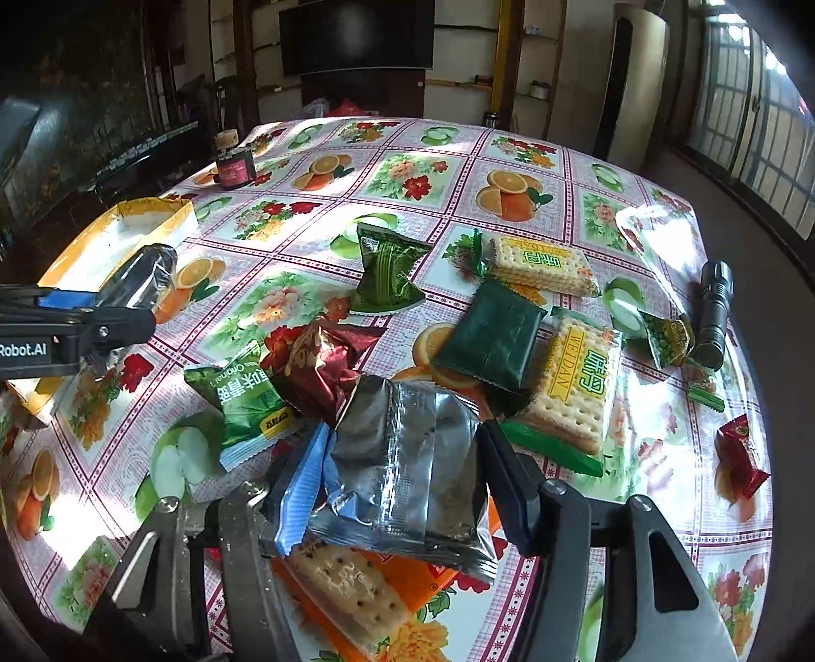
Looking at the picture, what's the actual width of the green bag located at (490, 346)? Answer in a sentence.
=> To fit around the green bag located at (490, 346), the fingers should spread 4.9 cm.
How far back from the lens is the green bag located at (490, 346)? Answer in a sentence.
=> From the look of it, the green bag located at (490, 346) is 18.0 cm from the camera.
